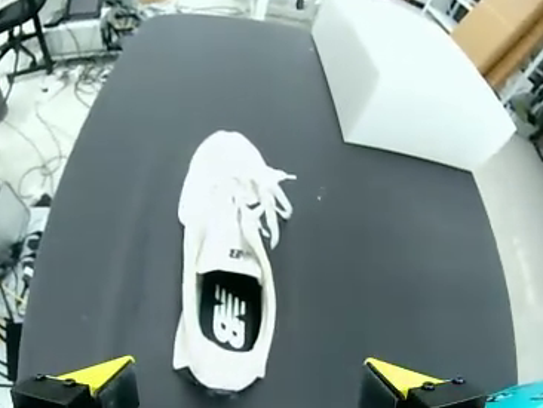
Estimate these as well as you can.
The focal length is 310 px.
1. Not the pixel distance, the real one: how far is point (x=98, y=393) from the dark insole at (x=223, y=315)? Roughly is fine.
Estimated: 22 cm.
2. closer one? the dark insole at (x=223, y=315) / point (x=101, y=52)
The dark insole at (x=223, y=315) is closer.
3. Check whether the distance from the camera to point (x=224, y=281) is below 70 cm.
Yes
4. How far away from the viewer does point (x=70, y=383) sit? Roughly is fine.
7 cm or so.
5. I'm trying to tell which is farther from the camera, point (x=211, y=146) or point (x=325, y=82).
Point (x=325, y=82).
